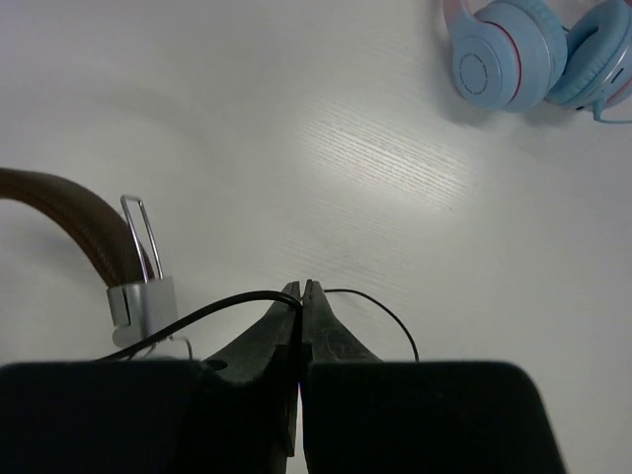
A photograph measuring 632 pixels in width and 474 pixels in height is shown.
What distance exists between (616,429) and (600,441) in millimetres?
21

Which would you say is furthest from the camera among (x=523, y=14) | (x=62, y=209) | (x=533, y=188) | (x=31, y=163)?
(x=533, y=188)

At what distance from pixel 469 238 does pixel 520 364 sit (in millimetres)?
136

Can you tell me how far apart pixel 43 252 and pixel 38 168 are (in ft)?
0.225

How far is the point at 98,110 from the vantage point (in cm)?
31.7

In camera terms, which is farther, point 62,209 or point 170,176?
point 170,176

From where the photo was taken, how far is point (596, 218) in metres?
0.378

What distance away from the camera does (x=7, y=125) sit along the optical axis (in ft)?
1.015

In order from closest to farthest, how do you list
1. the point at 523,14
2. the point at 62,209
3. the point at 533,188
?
the point at 62,209, the point at 523,14, the point at 533,188

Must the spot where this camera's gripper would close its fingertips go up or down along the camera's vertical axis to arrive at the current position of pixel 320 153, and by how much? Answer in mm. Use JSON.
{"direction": "up", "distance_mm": 95}

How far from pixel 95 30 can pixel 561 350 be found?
0.510 m

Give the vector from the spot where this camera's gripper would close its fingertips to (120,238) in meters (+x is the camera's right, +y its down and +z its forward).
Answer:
(-0.078, -0.020, 0.015)

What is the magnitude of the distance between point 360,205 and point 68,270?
25.3cm

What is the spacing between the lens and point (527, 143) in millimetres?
365

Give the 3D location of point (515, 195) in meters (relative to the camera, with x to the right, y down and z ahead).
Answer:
(0.187, -0.042, 0.367)

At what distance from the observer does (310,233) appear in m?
0.345

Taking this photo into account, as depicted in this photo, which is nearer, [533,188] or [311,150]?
[311,150]

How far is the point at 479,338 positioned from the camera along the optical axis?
370mm

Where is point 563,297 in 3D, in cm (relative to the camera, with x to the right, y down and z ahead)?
(24.0, 5.7, 37.9)

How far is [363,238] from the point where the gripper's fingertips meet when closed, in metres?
0.208

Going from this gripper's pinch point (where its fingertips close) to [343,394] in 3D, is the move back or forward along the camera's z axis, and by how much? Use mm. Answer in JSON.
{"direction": "back", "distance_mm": 117}

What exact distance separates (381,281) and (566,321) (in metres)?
0.193

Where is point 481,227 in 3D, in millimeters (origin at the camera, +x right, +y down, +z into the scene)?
(153, -11, 364)

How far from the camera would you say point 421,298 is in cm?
36.1

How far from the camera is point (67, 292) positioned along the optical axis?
0.323 meters

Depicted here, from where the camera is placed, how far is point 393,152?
350mm

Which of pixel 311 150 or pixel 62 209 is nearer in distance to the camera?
pixel 62 209
